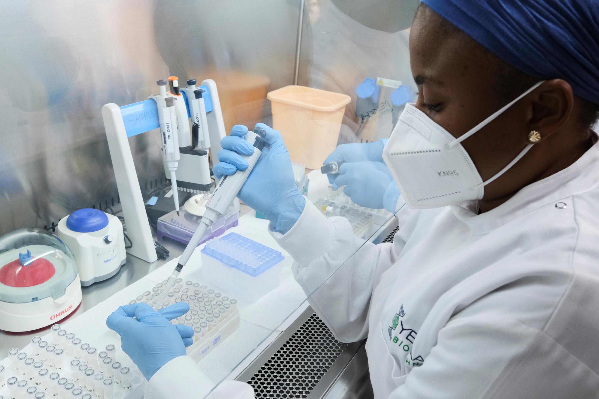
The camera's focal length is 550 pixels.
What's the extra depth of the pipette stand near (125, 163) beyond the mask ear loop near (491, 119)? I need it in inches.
12.5 inches

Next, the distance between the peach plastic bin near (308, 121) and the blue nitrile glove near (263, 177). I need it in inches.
13.3 inches

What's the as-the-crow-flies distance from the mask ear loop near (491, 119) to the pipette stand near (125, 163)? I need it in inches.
21.9 inches

